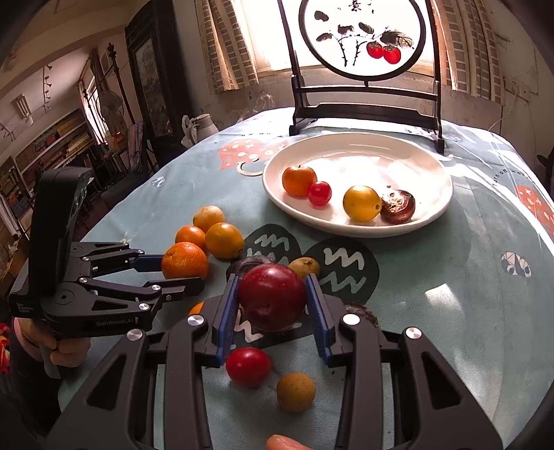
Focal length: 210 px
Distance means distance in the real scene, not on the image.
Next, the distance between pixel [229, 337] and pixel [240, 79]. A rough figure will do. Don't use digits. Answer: one thousand three hundred three millimetres
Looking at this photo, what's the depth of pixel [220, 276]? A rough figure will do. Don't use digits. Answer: two hundred seven millimetres
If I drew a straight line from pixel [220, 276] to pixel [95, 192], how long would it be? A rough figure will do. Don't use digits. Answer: four thousand one hundred twenty-one millimetres
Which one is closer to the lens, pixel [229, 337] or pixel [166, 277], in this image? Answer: pixel [229, 337]
